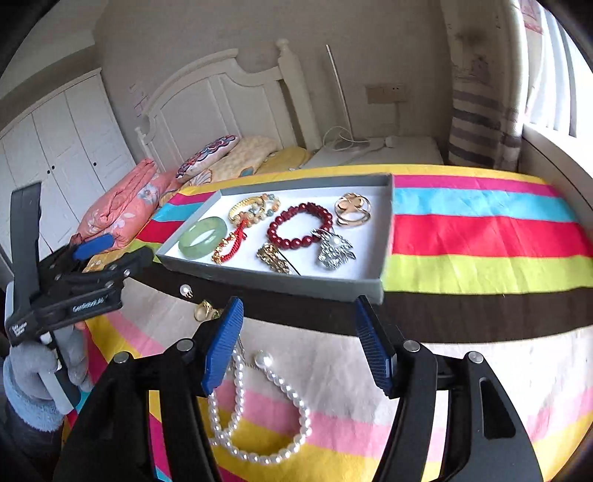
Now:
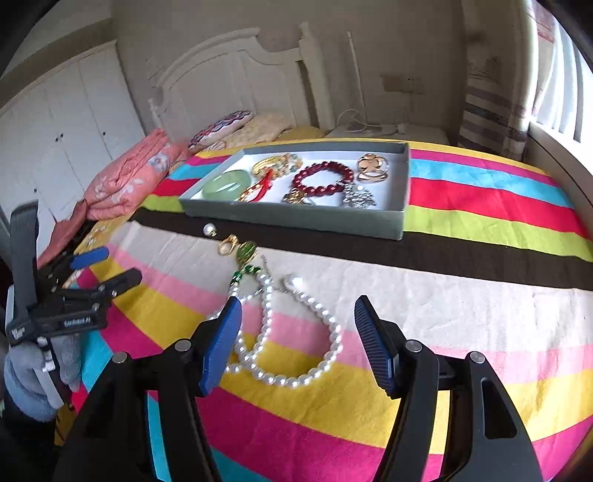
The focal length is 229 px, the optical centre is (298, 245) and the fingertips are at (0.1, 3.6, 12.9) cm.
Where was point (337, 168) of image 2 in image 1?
[315, 211]
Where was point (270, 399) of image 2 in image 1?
[246, 472]
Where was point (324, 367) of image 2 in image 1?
[294, 449]
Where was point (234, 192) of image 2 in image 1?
[209, 245]
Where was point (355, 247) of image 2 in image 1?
[331, 315]
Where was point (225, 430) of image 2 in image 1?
out of view
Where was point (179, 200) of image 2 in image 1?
[157, 255]
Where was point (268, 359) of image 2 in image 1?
[242, 437]
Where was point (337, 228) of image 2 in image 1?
[311, 293]
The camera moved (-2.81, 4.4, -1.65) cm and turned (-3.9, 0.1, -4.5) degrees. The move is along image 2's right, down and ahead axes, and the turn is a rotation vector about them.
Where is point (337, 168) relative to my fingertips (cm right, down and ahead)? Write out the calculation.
Same point in image 1: (315, 211)
Lens distortion: too large to triangulate
Depth by eye ~ 29.0 cm
Right of the camera ~ 5.2 cm
Down from the camera ~ -10.2 cm
Offset = (right, down, depth) - fingertips = (5.2, -10.2, 29.0) - (0.1, 3.6, 12.9) = (5.1, -13.8, 16.1) cm
Between the fingers? no
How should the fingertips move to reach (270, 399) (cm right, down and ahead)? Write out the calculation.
Same point in image 1: (246, 472)
Lens distortion: too large to triangulate
Depth by eye ~ 11.6 cm
Right of the camera ~ -1.7 cm
Down from the camera ~ 9.4 cm
Offset = (right, down, depth) - fingertips = (-1.7, 9.4, 11.6) - (0.1, 3.6, 12.9) = (-1.8, 5.8, -1.3) cm
Between the fingers? no
